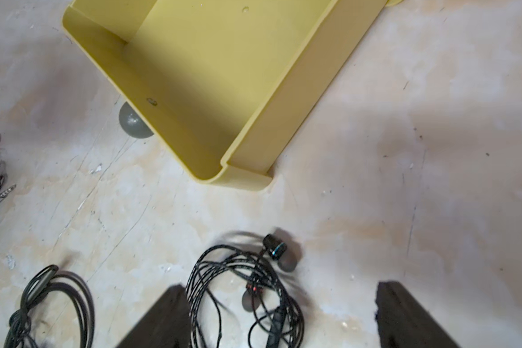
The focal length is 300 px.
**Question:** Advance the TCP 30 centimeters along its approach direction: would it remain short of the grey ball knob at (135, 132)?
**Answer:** no

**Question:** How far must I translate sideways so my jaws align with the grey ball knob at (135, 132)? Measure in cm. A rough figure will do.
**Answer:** left: 11 centimeters

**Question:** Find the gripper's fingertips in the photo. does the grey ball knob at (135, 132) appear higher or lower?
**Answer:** higher

